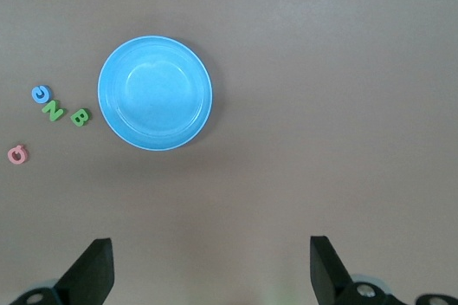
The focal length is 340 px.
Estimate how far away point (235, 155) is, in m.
0.62
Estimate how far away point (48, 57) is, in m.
0.59
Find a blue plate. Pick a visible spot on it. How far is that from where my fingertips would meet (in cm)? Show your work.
Where the fingertips would meet: pixel (211, 243), depth ≈ 16.4 cm
Blue plate: pixel (154, 87), depth ≈ 59.3 cm
Ahead = object depth − fingertip depth = 59.3 − 16.4 = 42.9 cm
Right of the fingertips ≈ -13.0 cm
Down from the fingertips ≈ -12.0 cm
Straight-line distance = √(ahead² + right² + down²) = √(42.9² + (-13.0)² + (-12.0)²) = 46.4 cm
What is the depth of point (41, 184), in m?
0.65
